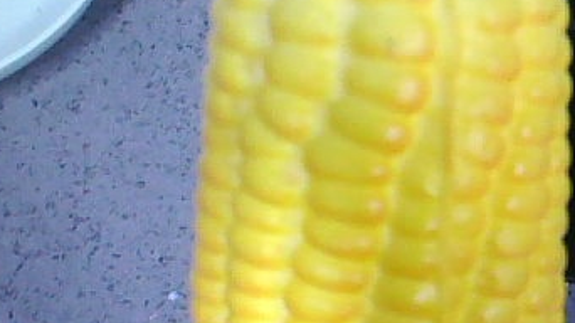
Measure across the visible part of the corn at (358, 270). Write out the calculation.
Real size ≈ 4.2 cm
Edges: (195, 270), (564, 270)
Apparent size = 564 - 195 = 369 px
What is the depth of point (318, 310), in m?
0.086
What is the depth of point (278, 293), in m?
0.087
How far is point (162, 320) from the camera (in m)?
0.305
